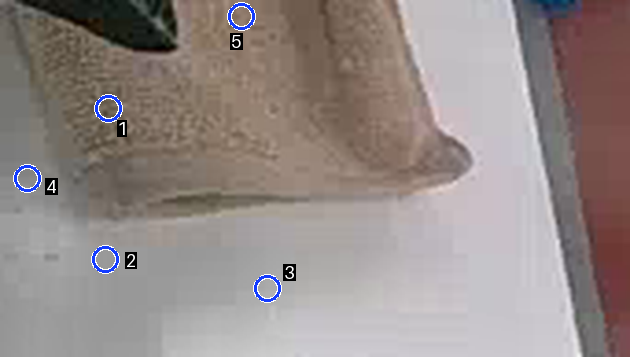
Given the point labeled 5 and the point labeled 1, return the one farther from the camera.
the point labeled 5

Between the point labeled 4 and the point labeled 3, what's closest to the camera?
the point labeled 4

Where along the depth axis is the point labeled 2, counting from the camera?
241 mm

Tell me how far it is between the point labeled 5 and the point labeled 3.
91 mm

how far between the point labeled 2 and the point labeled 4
29 mm

